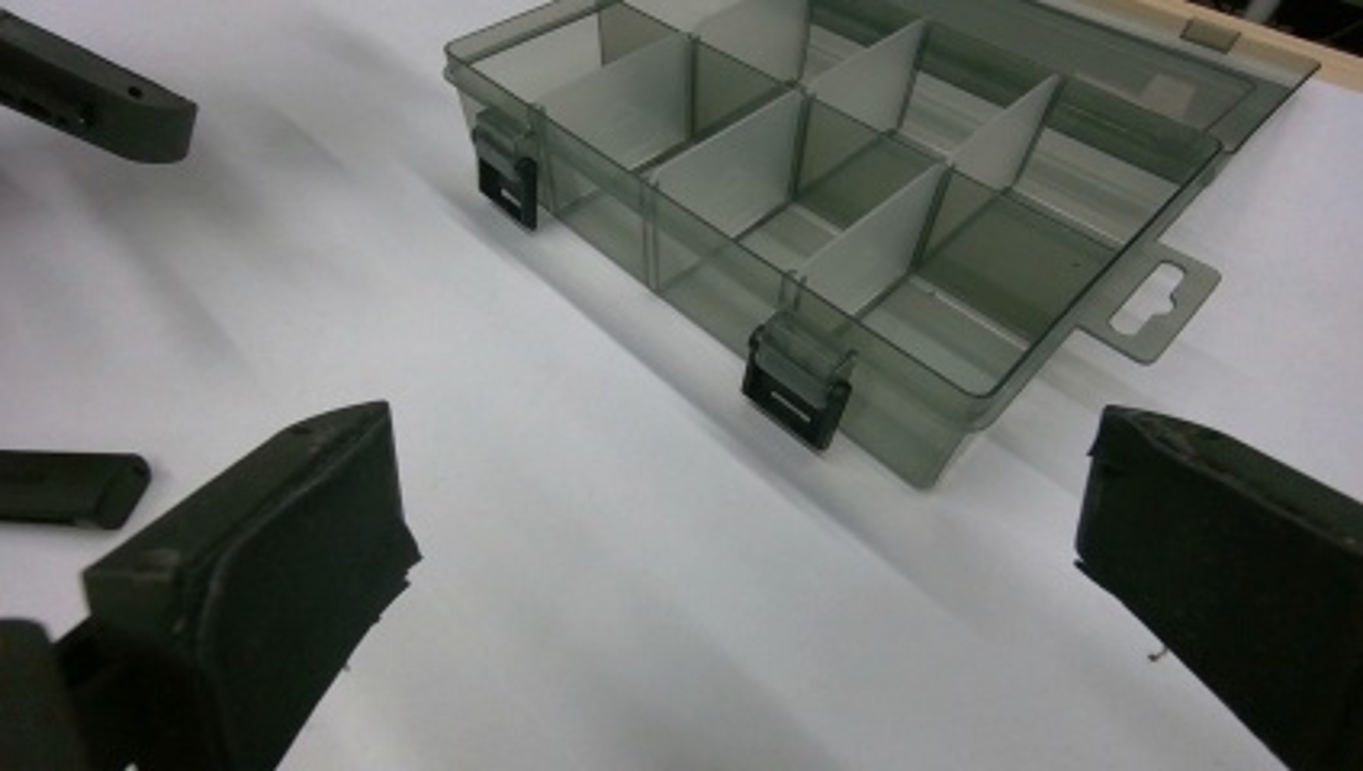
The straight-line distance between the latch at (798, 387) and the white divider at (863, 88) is 12.4 cm.
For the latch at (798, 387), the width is 2.6 cm.
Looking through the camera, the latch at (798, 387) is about 16.2 cm away.
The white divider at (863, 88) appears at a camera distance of 22.9 cm.
